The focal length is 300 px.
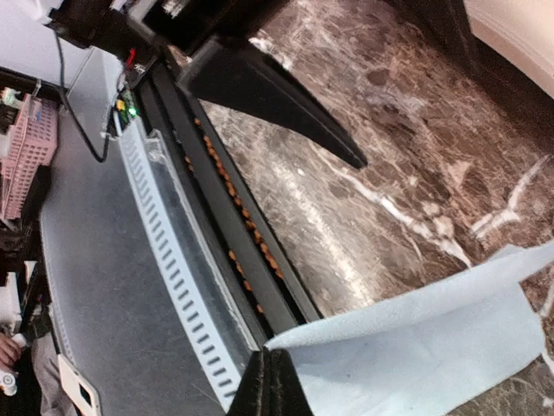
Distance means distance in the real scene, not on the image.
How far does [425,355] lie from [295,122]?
0.145 metres

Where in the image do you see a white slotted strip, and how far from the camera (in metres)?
(173, 260), 0.266 metres

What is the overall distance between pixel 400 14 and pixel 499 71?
3.38 inches

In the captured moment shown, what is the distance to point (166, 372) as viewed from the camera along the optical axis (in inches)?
10.23

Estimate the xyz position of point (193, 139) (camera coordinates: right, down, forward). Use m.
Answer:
(-0.072, -0.066, 0.273)

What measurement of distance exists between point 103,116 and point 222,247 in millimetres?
317

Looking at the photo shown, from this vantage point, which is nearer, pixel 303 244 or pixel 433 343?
pixel 433 343

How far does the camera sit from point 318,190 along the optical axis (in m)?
0.200

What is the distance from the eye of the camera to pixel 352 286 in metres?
0.180

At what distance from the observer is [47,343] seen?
0.512 m

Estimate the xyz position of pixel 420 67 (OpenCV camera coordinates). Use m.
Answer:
(0.102, -0.096, 0.167)

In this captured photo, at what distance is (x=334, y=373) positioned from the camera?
15.6cm

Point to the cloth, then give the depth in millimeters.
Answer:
(433, 347), 138 millimeters

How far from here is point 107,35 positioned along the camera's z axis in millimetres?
321

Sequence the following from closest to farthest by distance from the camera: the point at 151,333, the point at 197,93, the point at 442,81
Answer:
the point at 197,93 < the point at 442,81 < the point at 151,333

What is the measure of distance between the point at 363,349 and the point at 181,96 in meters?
0.290

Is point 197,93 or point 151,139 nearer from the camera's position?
point 197,93

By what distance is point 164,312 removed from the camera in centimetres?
26.7

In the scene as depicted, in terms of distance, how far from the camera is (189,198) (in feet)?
0.868
